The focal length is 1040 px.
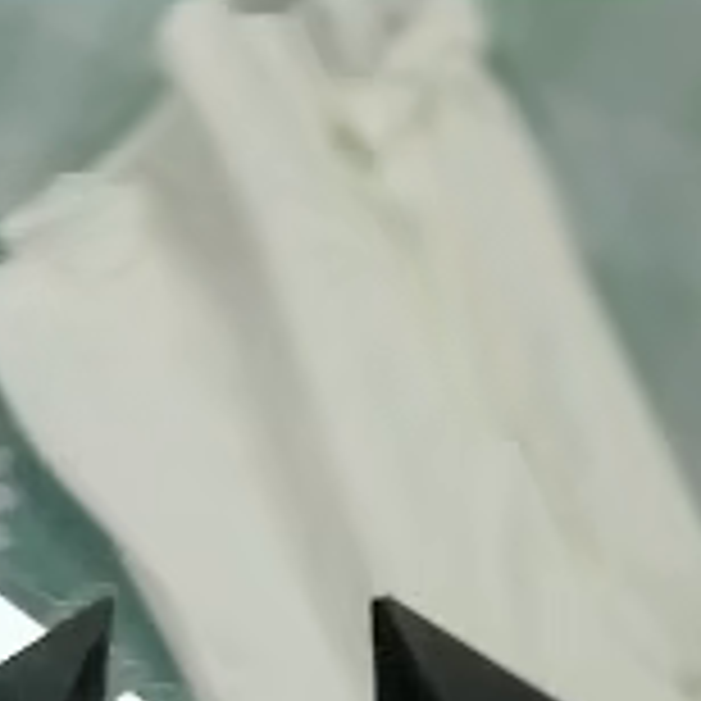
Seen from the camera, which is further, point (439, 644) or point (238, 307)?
point (238, 307)

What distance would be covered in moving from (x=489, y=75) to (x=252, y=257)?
10.3 centimetres

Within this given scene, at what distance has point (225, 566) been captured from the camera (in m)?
0.38

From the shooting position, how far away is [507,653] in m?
0.35

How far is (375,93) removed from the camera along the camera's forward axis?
366 millimetres

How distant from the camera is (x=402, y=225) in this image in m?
0.36

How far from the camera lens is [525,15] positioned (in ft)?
1.12

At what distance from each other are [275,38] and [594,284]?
0.14m

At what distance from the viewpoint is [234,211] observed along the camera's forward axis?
1.271 feet

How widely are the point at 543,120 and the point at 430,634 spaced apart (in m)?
0.21

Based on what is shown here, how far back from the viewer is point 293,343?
14.85 inches

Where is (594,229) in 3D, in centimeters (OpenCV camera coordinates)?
(7.4, -3.6, 33.3)

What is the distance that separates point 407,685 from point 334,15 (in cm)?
26.5

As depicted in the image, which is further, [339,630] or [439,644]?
[339,630]

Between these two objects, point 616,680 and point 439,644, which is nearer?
point 439,644

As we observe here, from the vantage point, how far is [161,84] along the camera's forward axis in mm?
403

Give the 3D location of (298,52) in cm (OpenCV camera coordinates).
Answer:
(-1.9, -10.5, 37.8)

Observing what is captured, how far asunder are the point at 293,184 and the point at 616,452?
14.4cm

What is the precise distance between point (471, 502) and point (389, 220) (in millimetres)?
100

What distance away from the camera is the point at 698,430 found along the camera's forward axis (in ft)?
1.05

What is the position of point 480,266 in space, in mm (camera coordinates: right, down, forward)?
(42, -27, 353)
